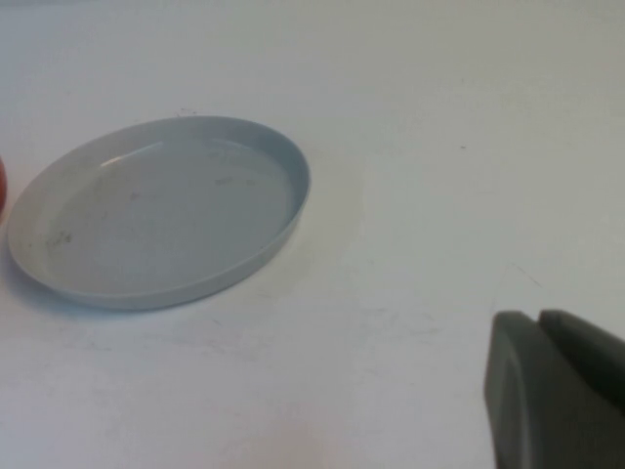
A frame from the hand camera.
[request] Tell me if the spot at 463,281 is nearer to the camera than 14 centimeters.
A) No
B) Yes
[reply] A) No
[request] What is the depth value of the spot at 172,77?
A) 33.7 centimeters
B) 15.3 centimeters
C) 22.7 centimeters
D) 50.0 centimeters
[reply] D) 50.0 centimeters
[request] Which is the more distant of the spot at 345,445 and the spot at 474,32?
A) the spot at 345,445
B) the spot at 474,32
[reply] B) the spot at 474,32
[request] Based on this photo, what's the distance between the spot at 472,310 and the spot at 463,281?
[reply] 1.9 centimeters
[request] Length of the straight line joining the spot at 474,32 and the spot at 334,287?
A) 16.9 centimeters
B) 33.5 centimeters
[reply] B) 33.5 centimeters
